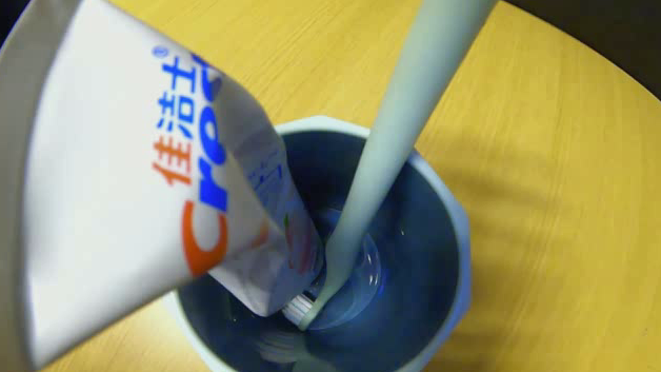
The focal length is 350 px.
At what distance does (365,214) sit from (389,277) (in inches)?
1.80

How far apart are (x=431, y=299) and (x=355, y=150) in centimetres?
5.7

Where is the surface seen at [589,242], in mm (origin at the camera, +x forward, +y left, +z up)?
(176, -177, -40)

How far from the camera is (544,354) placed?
0.487ft

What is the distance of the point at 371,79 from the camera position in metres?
0.221

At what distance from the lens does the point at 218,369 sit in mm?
67

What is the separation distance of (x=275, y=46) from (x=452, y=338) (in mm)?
248

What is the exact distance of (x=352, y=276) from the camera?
152 mm

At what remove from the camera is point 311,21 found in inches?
9.60

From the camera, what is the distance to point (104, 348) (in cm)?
14.6

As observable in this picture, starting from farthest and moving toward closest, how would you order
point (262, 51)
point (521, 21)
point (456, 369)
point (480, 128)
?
point (521, 21), point (262, 51), point (480, 128), point (456, 369)

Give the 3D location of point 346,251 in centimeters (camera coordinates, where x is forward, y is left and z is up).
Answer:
(12.7, -0.6, -2.8)

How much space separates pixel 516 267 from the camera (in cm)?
17.1

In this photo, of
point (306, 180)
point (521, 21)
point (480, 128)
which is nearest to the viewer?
point (306, 180)

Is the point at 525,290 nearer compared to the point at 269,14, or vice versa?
the point at 525,290

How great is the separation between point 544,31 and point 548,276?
273 millimetres

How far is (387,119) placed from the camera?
0.269ft

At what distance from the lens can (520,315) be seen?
16.0cm

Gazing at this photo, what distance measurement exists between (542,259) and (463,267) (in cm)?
13.5

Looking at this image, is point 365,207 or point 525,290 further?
point 525,290

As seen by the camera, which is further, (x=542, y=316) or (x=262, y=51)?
(x=262, y=51)

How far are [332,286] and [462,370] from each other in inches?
3.86

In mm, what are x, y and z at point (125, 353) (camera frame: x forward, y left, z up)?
(146, 118, -110)
